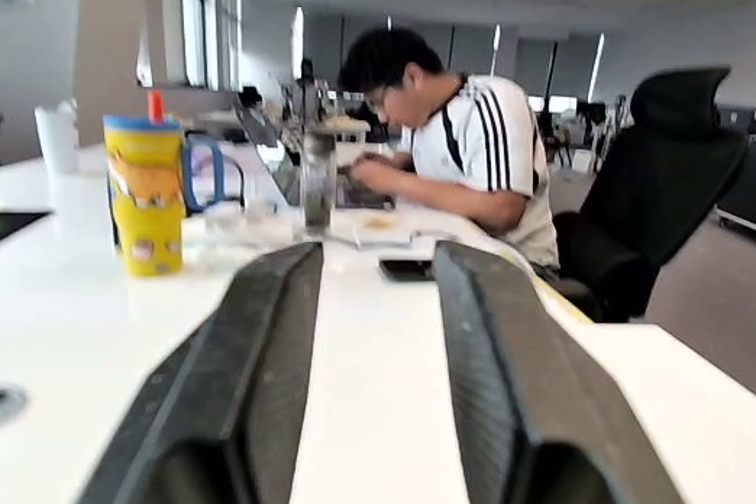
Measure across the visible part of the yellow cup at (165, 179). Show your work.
Physical size ≈ 19.3 cm
Edges: (161, 123), (173, 270)
Size in the image = √((173 - 161)² + (270 - 123)²) = 147 px
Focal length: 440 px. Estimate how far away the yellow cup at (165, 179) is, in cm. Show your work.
Distance = focal length · physical size / size in the image = 440 · 19.3 / 147 = 57.8 cm
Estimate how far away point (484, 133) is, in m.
1.000
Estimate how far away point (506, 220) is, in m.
0.954
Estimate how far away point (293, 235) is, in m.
0.750
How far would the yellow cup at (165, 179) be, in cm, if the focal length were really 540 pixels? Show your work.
Distance = focal length · physical size / size in the image = 540 · 19.3 / 147 = 70.9 cm
